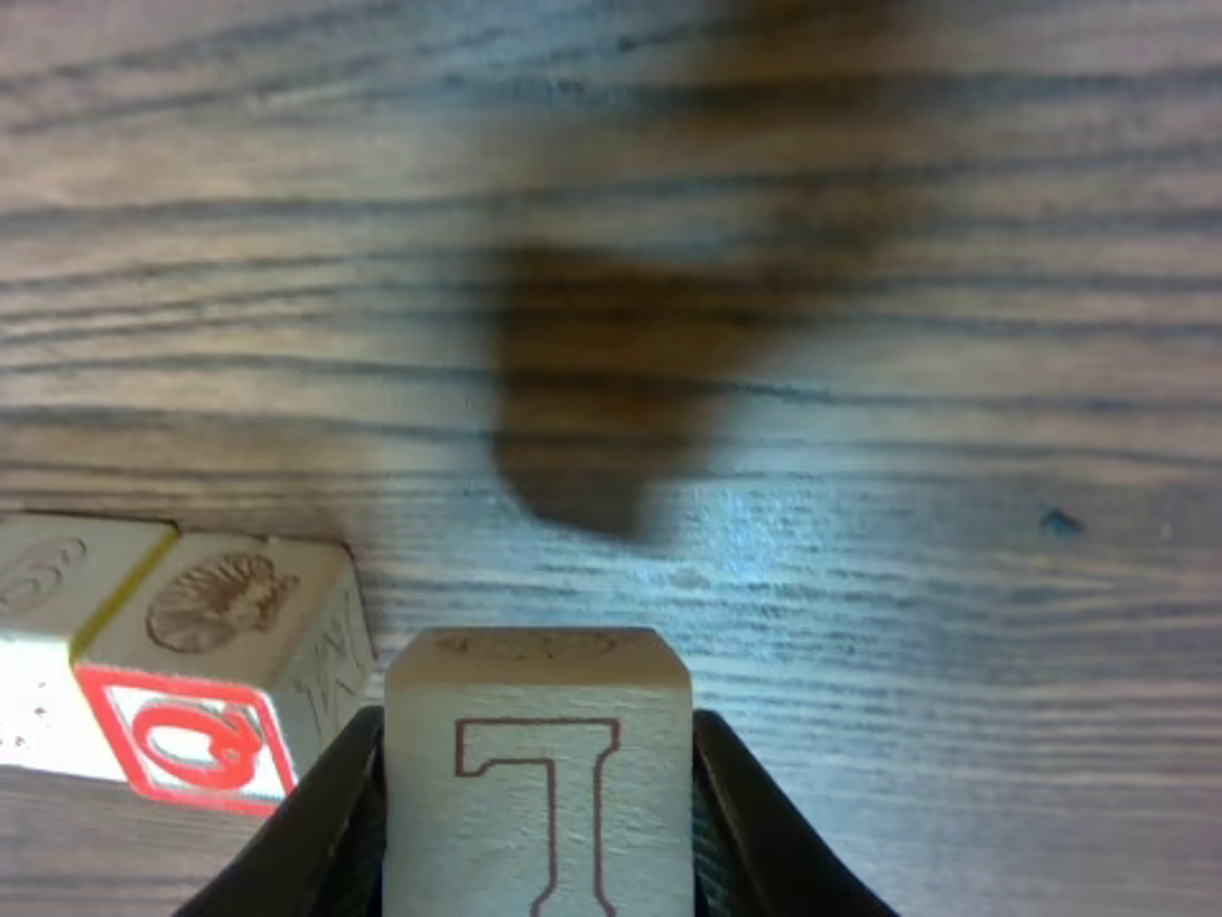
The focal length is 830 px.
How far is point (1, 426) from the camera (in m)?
0.131
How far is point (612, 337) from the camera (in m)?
0.103
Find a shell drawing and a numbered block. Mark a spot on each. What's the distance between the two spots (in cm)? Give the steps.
Shell drawing: at (225, 597), depth ≈ 12.2 cm
Numbered block: at (535, 747), depth ≈ 8.0 cm
Gap across the image ≈ 4.7 cm
Depth gap = 12.2 - 8.0 = 4.2 cm
Total distance = √(gap across the image² + depth gap²) = √(4.7² + 4.2²) = 6.3 cm
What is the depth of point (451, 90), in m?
0.091
